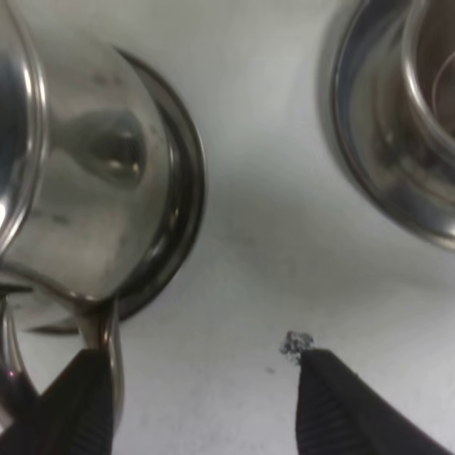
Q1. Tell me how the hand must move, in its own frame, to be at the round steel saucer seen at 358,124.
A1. Right: 4.5 centimeters, then up: 3.9 centimeters, then forward: 6.3 centimeters

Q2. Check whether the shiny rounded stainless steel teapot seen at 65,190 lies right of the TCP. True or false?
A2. False

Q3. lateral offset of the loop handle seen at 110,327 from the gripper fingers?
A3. Left: 2.8 centimeters

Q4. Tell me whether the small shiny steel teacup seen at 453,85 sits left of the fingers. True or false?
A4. False

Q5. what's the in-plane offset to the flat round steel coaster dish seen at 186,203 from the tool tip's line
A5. Left: 0.5 centimeters, then up: 1.5 centimeters

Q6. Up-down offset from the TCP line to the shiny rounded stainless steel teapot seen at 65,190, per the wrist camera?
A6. Up: 4.1 centimeters

